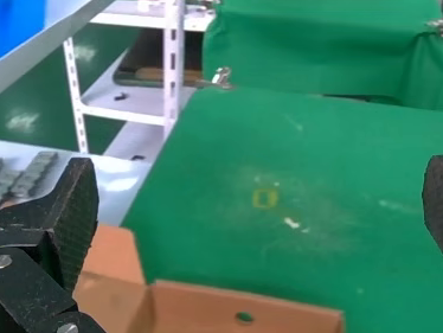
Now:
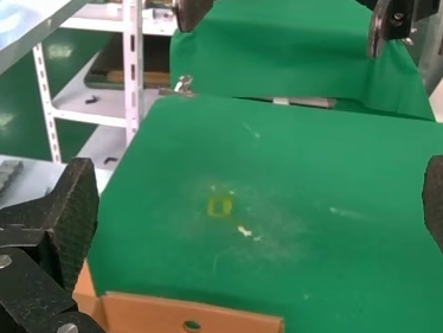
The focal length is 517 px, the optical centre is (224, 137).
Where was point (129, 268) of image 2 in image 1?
[175, 258]
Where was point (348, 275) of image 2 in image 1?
[404, 270]
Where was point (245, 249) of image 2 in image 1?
[294, 241]
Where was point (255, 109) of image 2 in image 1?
[296, 101]
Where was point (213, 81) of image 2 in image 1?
[248, 76]
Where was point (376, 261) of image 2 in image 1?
[431, 256]
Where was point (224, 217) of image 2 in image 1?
[270, 208]
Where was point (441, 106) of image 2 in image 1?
out of view
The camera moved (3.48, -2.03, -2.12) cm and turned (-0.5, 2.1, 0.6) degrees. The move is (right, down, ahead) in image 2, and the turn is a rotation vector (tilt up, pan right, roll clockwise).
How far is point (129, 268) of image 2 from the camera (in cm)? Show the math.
Match in image 1: (175, 258)
Lens distortion: small
Corrected for the turn = (175, 258) rotated by (0.5, -2.1, -0.6) degrees = (157, 254)
Parallax in x = 157 − 129 = 28 px
Pixels from centre = 157 − 224 = -67 px
Depth = (focal length × move right − pixels from centre × move ahead) / parallax = (517 × 3.48 − (-67) × (-2.12)) / 28 = (1799.16 − 142.04) / 28 = 1657.12 / 28 = 59.2 cm
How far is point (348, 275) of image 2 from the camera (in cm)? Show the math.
Match in image 1: (404, 270)
Lens distortion: small
Corrected for the turn = (404, 270) rotated by (0.5, -2.1, -0.6) degrees = (384, 262)
Parallax in x = 384 − 348 = 36 px
Pixels from centre = 384 − 224 = 160 px
Depth = (focal length × move right − pixels from centre × move ahead) / parallax = (517 × 3.48 − 160 × (-2.12)) / 36 = (1799.16 − (-339.2)) / 36 = 2138.36 / 36 = 59.4 cm
